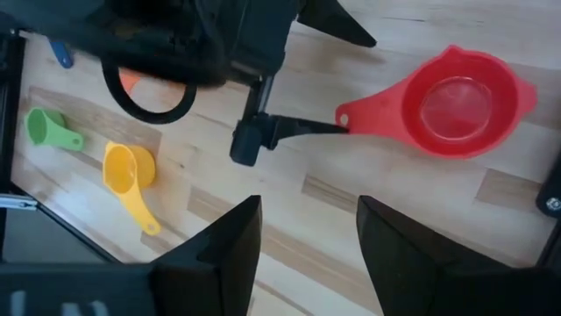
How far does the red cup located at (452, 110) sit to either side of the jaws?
Right by 13.4 cm.
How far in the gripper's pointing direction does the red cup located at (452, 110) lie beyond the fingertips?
14.8 cm.
